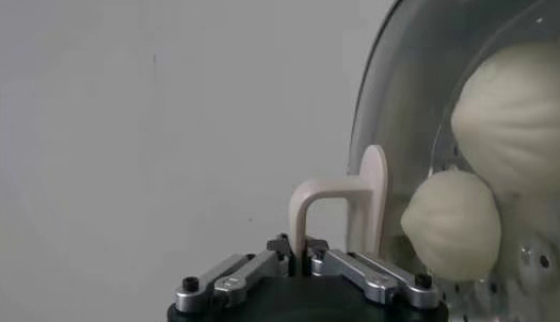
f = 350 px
Of pixel <131, 300> and pixel <444, 219>, the lower depth value goes to pixel <444, 219>.
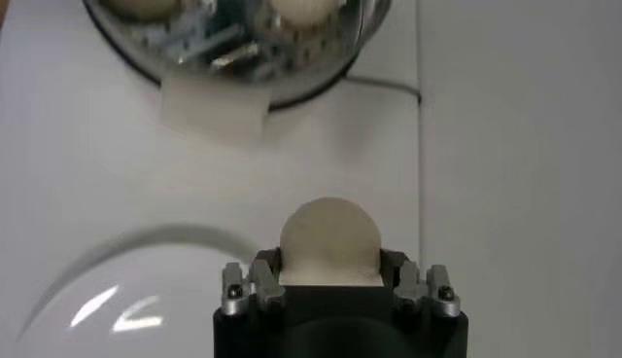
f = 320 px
Of pixel <422, 107> and pixel <269, 15>, the lower depth value goes to pixel <269, 15>.
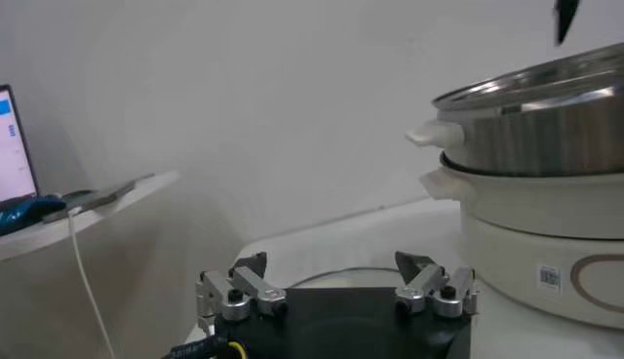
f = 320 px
Of the small cream side handle @ <432, 132> and the laptop screen @ <15, 141>, the lower depth value goes to the small cream side handle.
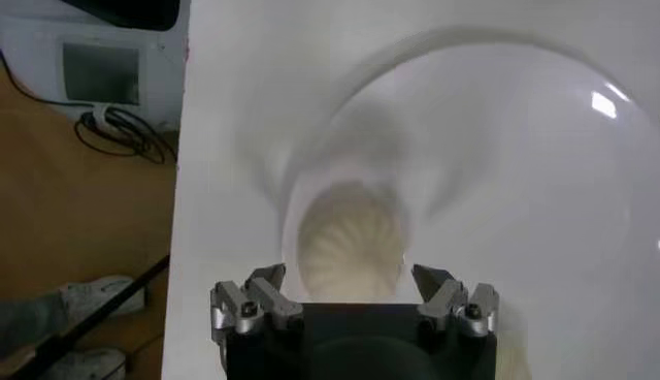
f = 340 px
Of pixel <277, 218> and pixel <22, 64>, the lower depth value goes to pixel <277, 218>.
